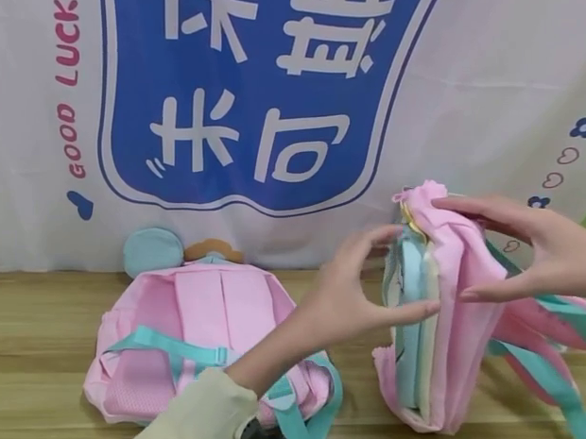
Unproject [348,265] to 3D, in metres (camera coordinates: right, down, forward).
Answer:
(0.047, 0.045, 0.406)

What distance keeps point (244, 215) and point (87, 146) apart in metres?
0.25

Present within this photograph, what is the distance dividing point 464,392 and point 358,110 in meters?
0.39

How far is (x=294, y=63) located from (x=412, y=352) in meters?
0.36

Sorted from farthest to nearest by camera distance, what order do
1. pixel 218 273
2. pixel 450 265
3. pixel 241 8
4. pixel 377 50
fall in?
pixel 218 273
pixel 377 50
pixel 241 8
pixel 450 265

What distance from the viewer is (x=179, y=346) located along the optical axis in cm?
47.9

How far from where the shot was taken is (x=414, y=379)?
18.60 inches

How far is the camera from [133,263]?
66.7cm

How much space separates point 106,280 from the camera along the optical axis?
0.69 meters

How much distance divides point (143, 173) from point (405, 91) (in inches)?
14.30

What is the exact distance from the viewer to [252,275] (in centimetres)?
67.7

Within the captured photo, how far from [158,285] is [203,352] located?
0.595ft

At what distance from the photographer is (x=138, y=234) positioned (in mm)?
669

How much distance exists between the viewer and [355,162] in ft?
2.22

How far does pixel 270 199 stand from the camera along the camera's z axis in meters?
0.69

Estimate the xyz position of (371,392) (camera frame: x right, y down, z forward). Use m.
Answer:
(0.098, 0.242, 0.580)

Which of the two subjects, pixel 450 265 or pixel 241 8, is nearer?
pixel 450 265

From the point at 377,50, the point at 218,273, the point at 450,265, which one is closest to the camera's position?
the point at 450,265

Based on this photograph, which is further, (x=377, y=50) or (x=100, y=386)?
(x=377, y=50)

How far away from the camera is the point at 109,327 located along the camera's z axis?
1.858ft

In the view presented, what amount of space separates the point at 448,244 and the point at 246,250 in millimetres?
394

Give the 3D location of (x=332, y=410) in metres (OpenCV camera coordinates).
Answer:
(0.045, 0.240, 0.515)
